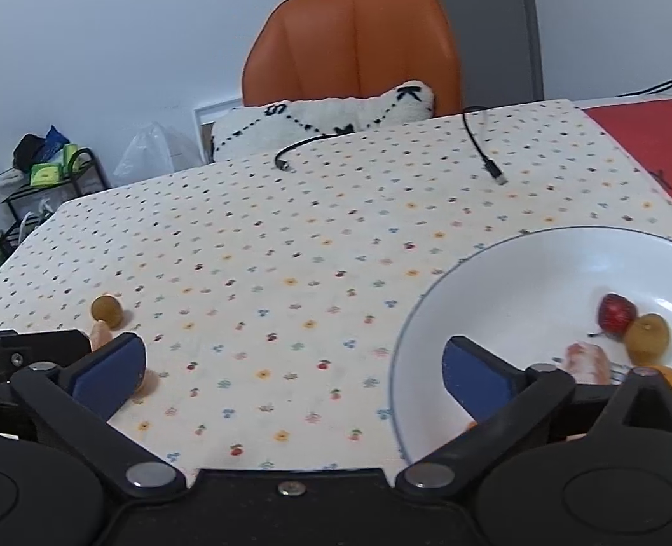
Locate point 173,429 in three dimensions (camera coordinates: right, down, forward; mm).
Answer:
(-94, 94, 259)

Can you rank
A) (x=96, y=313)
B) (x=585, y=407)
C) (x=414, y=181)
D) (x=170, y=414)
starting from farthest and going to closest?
(x=414, y=181) → (x=96, y=313) → (x=170, y=414) → (x=585, y=407)

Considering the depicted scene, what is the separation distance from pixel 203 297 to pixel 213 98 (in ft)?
5.135

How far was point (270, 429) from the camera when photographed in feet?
0.820

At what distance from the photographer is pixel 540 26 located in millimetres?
1488

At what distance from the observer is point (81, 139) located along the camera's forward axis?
1783 millimetres

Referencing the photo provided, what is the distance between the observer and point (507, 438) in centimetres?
6.9

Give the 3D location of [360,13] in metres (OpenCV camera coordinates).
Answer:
(0.060, -0.526, 0.866)

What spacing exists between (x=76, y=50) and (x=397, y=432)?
6.486ft

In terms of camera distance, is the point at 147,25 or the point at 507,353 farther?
the point at 147,25

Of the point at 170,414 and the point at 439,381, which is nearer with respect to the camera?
the point at 439,381

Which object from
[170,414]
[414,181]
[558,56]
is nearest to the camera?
[170,414]

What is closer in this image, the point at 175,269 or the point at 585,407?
the point at 585,407

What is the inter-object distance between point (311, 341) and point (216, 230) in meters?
0.193

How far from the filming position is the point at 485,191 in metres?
0.401

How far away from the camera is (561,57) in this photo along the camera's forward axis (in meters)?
1.409

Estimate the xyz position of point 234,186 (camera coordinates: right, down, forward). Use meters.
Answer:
(-0.113, -0.096, 0.517)

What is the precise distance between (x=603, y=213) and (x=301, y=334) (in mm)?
250

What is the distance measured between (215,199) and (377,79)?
21.91 inches

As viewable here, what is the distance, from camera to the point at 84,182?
1.785m

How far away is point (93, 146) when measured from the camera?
1809 millimetres

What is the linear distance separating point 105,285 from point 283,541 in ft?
1.348

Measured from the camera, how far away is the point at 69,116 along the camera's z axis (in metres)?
1.719
